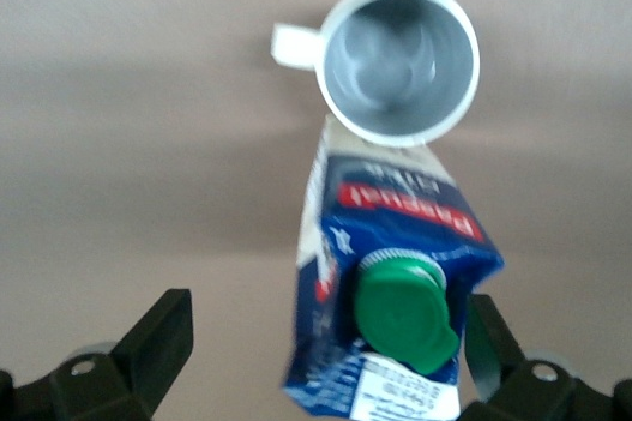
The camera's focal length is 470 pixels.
1. How far ahead of the fingertips, in the direction they point, is the cup at [393, 54] (millimeters)? Digits only.
165
2. Tell me whether the green cap is left or right of the end effector.
right
3. am i left of the cup at [393, 54]
Write 1 for yes and 0 for no.
1
